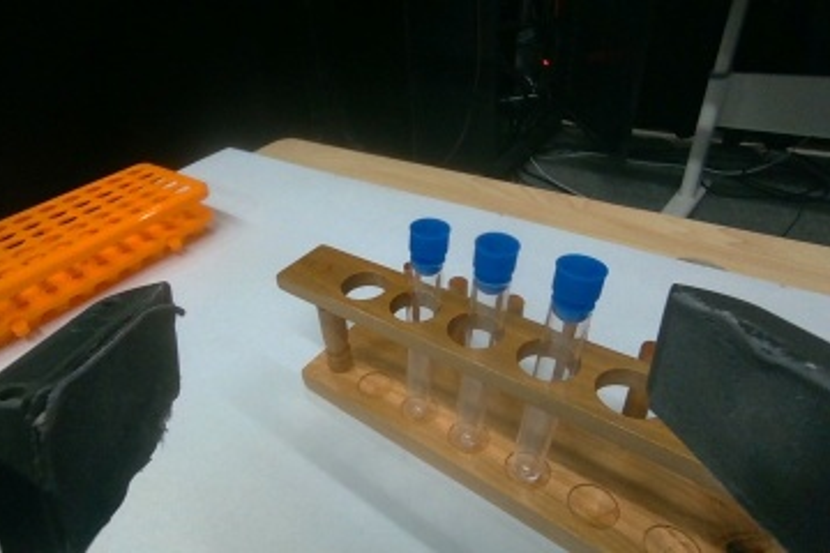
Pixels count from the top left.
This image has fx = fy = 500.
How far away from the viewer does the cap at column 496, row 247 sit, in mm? 180 mm.
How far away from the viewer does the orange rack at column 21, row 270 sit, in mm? 369 mm.
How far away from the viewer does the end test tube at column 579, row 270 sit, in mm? 163 mm.
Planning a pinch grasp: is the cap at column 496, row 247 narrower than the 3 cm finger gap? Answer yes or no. Yes.
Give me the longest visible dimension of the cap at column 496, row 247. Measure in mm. 22 mm.
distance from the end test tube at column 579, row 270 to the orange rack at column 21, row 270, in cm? 38.3 cm.
